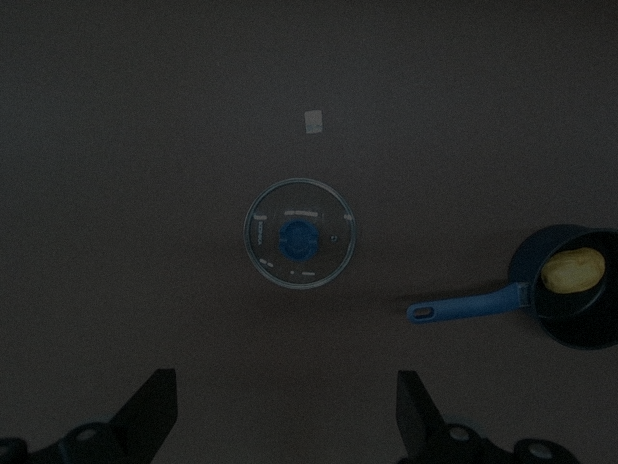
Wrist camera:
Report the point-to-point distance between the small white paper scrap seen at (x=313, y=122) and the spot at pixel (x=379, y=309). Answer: approximately 30.5 cm
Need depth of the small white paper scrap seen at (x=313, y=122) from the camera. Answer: approximately 54.7 cm
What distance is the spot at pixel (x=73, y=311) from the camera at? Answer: approximately 61.2 cm
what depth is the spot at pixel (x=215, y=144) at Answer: approximately 55.7 cm
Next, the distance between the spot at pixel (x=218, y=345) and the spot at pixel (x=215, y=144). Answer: approximately 32.1 cm
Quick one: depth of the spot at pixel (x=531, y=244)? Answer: approximately 54.2 cm
